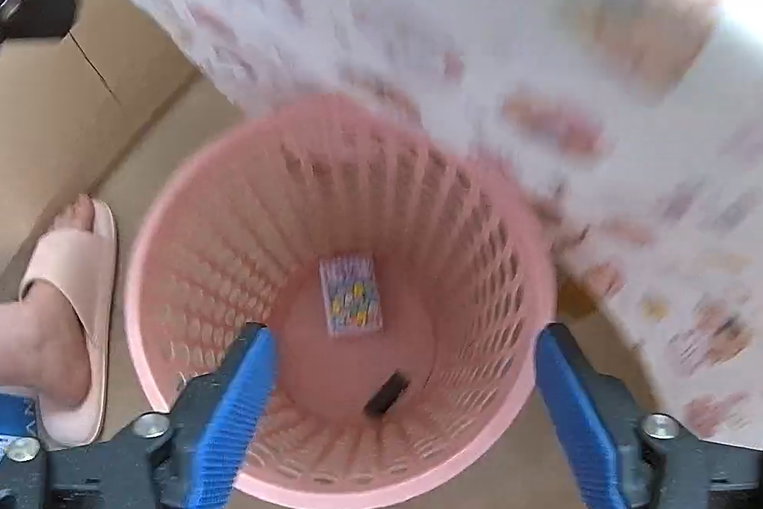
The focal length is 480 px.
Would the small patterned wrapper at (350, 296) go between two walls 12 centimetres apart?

yes

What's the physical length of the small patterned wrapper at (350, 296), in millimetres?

Lengthwise, the small patterned wrapper at (350, 296) comes in at around 75 millimetres.

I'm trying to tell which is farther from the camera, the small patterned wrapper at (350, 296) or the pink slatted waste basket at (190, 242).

In terms of distance to the camera, between the small patterned wrapper at (350, 296) and the pink slatted waste basket at (190, 242) the larger belongs to the small patterned wrapper.

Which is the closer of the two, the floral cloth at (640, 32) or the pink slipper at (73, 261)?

Out of the floral cloth at (640, 32) and the pink slipper at (73, 261), closest to the camera is the floral cloth.

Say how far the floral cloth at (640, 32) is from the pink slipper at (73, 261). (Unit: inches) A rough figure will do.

The segment joining the floral cloth at (640, 32) and the pink slipper at (73, 261) has a length of 20 inches.

